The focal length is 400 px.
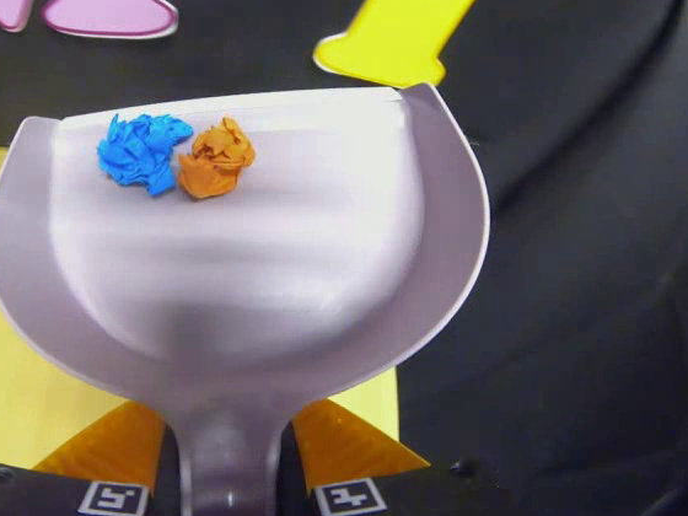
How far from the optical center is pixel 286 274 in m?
0.16

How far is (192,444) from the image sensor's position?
0.10 m

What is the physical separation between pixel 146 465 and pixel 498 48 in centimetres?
43.1

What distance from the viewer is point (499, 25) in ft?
0.96

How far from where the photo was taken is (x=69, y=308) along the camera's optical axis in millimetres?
128

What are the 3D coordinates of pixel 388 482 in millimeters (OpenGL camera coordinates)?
(15, -58, -77)

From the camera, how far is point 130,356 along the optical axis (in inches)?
5.13

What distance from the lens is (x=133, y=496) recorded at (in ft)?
0.20

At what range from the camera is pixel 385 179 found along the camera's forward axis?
17.6 cm

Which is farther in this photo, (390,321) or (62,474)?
(390,321)

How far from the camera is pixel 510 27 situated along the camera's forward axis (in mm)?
293

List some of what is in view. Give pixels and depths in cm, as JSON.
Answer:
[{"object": "orange scrap", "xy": [215, 159], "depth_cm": 15.9}, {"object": "dustpan", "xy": [236, 253], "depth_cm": 16.0}, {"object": "blue scrap", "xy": [141, 151], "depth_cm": 15.2}]

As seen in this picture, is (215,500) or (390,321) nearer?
(215,500)

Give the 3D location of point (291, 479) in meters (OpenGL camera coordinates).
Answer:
(-0.008, -0.063, -0.084)

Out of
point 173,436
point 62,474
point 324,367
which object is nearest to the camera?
point 62,474

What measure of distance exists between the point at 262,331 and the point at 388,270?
58 millimetres

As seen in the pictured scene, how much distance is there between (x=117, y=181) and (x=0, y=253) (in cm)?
6.7

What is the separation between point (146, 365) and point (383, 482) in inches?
3.95
